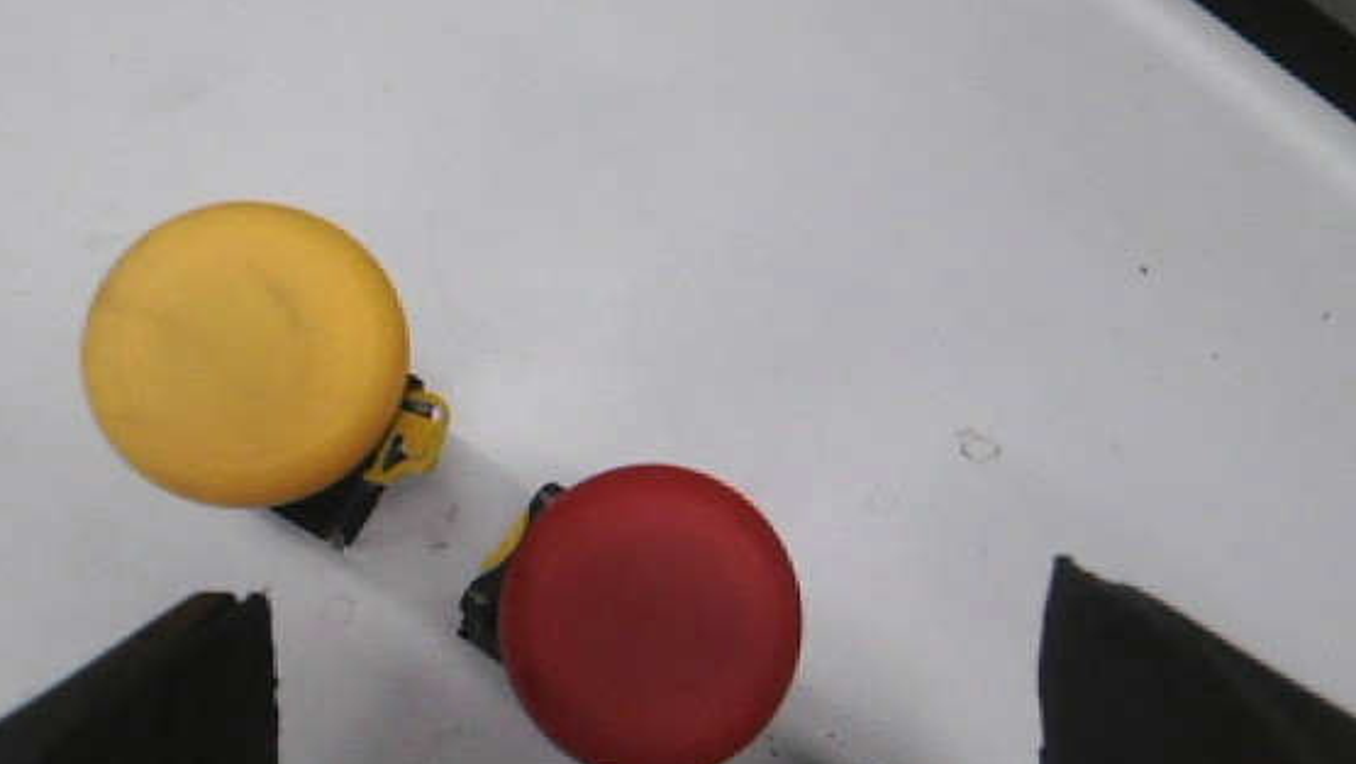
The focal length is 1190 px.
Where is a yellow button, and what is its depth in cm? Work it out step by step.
Pixel: (249, 355)
Edges: (226, 506), (317, 217)
Span in pixels = sqrt((317 - 226)**2 + (506 - 217)**2) = 303 px
Actual span ~ 3.8 cm
Depth = focal length * actual span / span in pixels = 1190 * 3.8 / 303 = 14.9 cm
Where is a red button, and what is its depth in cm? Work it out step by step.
Pixel: (652, 623)
Edges: (524, 528), (775, 714)
Span in pixels = sqrt((775 - 524)**2 + (714 - 528)**2) = 312 px
Actual span ~ 3.9 cm
Depth = focal length * actual span / span in pixels = 1190 * 3.9 / 312 = 14.9 cm
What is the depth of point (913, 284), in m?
0.25
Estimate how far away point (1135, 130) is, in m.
0.27
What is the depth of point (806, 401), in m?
0.24
